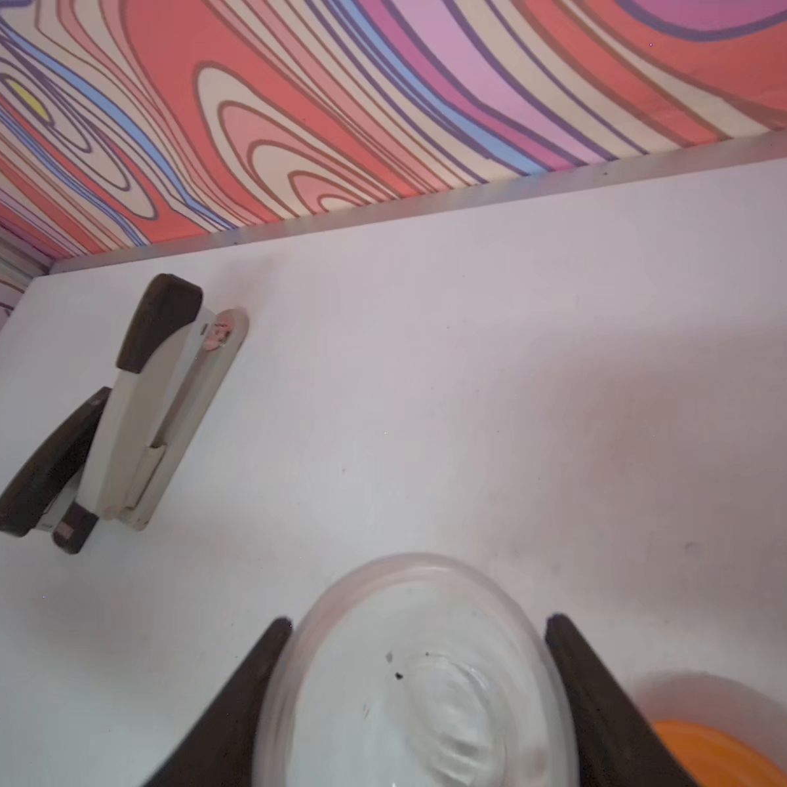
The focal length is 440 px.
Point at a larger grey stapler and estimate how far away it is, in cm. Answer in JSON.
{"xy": [99, 471], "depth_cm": 26.9}
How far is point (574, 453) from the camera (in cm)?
19.5
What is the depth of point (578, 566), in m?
0.18
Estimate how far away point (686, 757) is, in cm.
13.8
